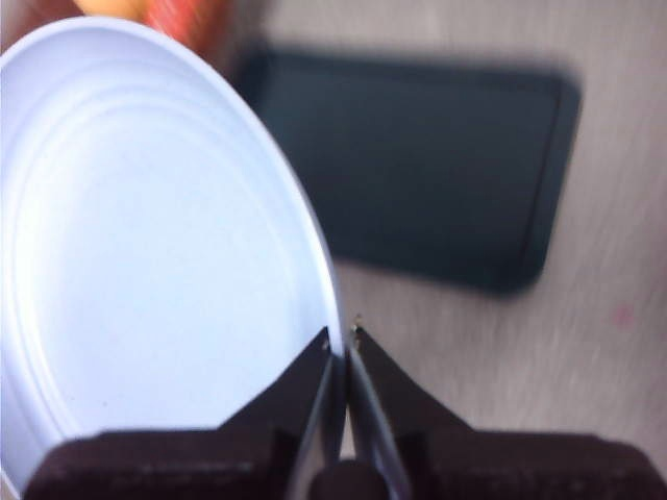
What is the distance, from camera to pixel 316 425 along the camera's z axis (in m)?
0.09

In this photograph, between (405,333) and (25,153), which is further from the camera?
(405,333)

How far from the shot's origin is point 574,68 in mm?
328

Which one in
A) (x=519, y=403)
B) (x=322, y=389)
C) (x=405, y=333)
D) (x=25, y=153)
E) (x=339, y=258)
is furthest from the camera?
(x=339, y=258)

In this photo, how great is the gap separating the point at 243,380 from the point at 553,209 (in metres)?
0.23

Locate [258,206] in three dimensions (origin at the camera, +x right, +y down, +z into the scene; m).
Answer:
(-0.026, -0.013, 0.147)

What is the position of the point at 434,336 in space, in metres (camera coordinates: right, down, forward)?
(0.059, 0.056, 0.299)

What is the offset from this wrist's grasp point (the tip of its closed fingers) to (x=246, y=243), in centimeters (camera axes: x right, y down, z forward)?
(-3.2, -3.1, 2.9)

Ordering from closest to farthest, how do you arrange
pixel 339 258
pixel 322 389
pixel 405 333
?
pixel 322 389
pixel 405 333
pixel 339 258

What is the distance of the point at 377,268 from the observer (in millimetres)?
323

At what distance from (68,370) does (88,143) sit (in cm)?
9.5

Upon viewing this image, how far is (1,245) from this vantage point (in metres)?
0.19

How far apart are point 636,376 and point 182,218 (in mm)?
253

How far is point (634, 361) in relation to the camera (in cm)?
26.4

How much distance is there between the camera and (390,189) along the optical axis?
13.22 inches

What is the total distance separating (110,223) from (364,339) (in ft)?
0.36

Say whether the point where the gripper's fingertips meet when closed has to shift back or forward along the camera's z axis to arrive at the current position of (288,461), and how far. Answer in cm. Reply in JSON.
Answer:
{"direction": "back", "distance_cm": 5.4}

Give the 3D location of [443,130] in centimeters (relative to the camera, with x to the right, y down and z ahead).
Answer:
(7.3, -8.5, 33.8)

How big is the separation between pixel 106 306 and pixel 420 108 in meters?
0.26

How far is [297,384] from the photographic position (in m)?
0.10

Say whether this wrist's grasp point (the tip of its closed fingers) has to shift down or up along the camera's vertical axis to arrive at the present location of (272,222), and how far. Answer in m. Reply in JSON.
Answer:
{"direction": "up", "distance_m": 0.038}

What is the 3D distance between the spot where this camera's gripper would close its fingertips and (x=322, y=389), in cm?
2.6

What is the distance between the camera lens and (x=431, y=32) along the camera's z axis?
0.37m

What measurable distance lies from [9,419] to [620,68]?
39.9 cm

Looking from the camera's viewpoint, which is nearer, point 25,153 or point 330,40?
point 25,153

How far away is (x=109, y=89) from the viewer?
0.516ft

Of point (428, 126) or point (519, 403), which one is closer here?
point (519, 403)
